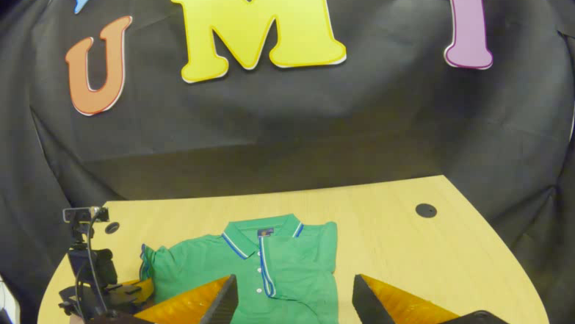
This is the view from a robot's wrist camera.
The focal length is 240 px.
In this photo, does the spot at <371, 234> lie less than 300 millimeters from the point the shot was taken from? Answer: No
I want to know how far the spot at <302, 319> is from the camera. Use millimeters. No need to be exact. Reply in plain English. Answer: Close to 283 millimeters.
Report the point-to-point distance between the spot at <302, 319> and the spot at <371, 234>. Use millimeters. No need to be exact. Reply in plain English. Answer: Best guess: 250 millimeters.
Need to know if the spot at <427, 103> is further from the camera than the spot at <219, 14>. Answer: Yes
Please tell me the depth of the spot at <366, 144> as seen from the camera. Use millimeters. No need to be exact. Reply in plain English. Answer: That's 527 millimeters.
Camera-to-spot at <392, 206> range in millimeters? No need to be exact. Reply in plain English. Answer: Roughly 525 millimeters.
